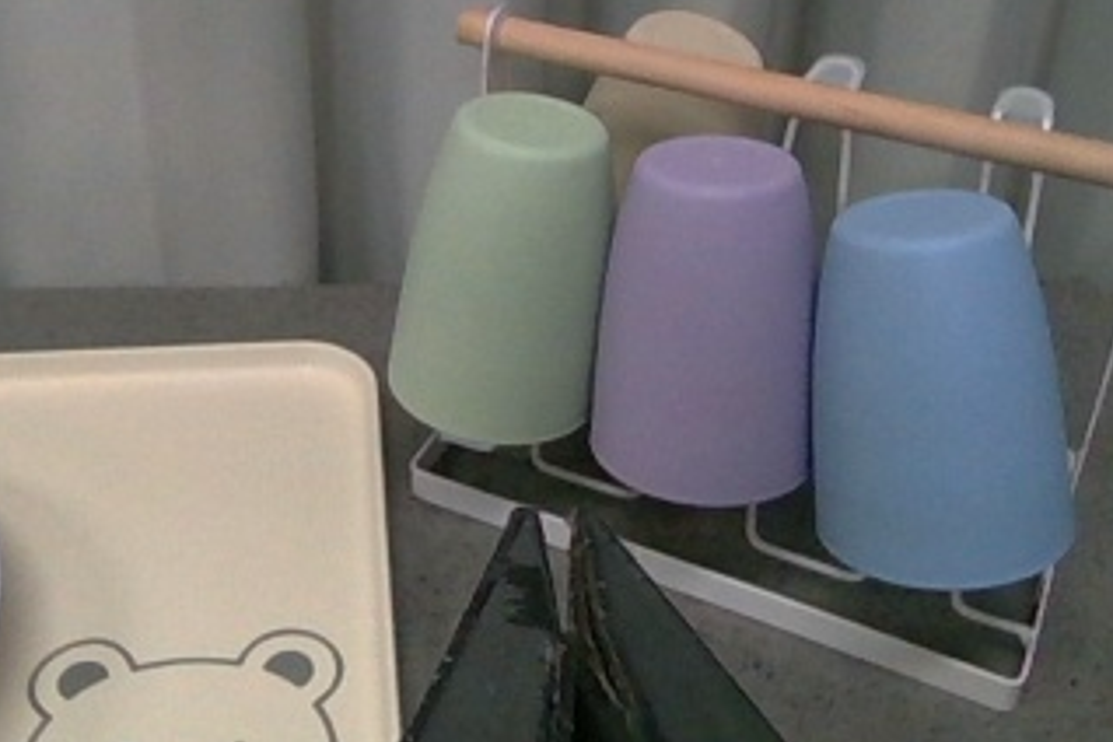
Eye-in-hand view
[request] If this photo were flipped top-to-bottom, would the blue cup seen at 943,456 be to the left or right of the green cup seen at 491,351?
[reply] right
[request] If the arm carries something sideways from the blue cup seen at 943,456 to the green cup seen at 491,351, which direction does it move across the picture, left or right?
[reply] left
